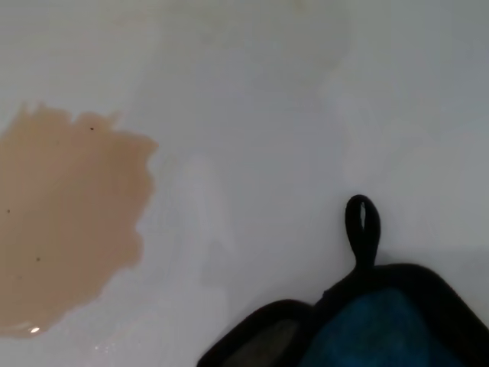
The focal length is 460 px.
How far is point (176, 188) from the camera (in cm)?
23.3
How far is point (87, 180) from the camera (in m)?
0.234
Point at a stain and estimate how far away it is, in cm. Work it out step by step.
Position in the image: (69, 213)
Opposite edges: (77, 117), (77, 306)
Size in the image = 306 - 117 = 189 px
True size ≈ 9.4 cm
Depth = focal length × true size / size in the image = 460 × 9.4 / 189 = 22.9 cm
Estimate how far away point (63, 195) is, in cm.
23.3
